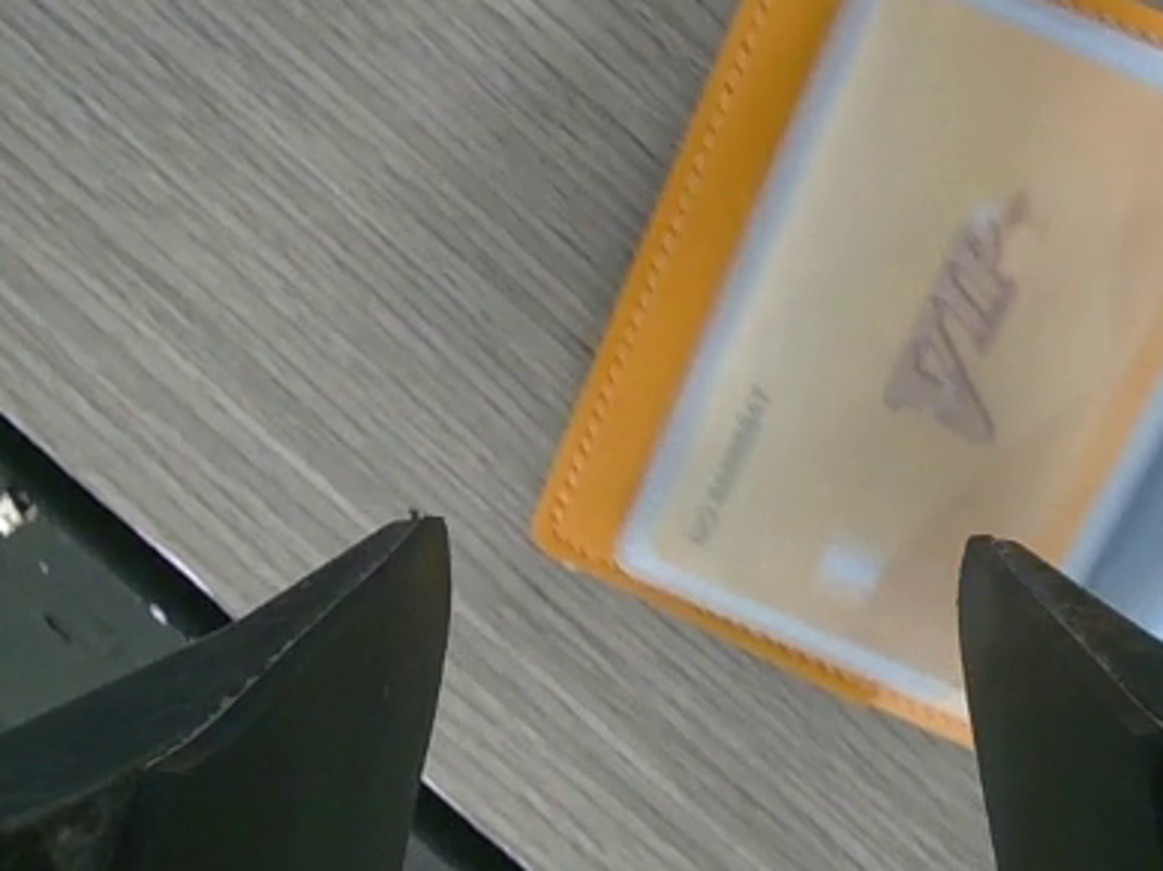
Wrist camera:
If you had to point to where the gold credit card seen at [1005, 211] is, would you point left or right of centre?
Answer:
Right
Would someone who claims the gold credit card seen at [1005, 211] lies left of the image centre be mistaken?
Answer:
Yes
